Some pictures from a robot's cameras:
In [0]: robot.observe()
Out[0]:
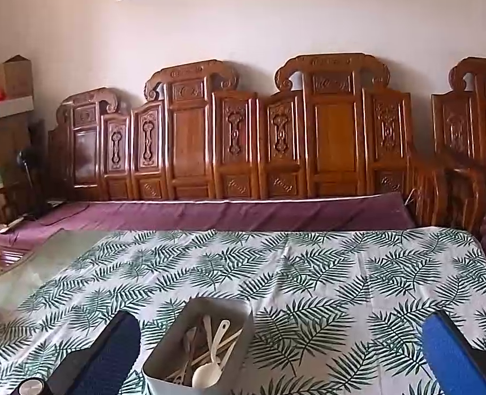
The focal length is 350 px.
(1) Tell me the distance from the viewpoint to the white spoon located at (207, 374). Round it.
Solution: 0.4 m.
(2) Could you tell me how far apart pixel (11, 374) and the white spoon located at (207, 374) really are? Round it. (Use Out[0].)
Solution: 0.4 m.
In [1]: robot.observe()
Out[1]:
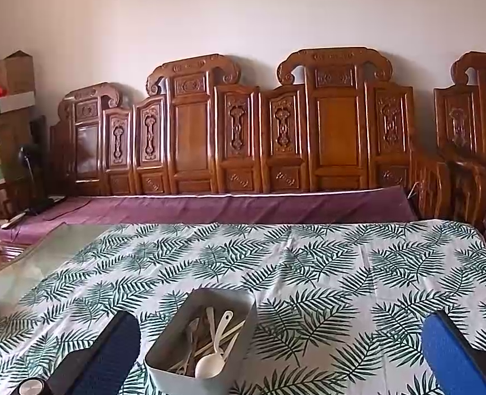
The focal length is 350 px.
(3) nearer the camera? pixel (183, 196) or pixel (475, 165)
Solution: Pixel (475, 165).
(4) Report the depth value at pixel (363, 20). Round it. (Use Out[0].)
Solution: 1.4 m.
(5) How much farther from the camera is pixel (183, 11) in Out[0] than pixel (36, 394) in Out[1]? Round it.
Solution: 1.5 m.
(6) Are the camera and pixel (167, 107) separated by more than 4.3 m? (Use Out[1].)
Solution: No.
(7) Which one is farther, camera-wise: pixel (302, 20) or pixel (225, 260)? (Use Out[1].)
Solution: Pixel (302, 20).
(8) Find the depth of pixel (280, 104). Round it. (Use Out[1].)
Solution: 1.6 m.
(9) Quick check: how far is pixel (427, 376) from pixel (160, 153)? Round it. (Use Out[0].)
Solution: 1.6 m.
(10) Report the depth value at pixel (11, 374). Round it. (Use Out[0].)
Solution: 0.5 m.
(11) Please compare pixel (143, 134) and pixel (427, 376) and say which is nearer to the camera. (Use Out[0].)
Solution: Pixel (427, 376).
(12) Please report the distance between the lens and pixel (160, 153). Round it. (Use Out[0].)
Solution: 1.8 m.
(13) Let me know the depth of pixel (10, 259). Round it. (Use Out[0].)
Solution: 1.5 m.
